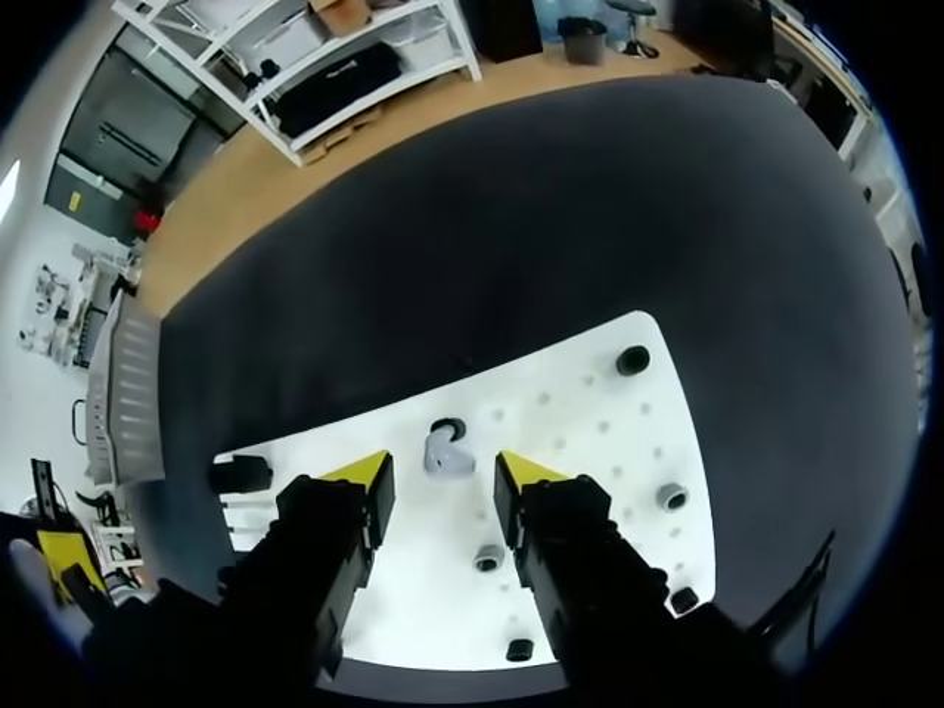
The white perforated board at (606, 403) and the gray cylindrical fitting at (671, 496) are 5 cm apart.
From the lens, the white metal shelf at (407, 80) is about 121 cm away.
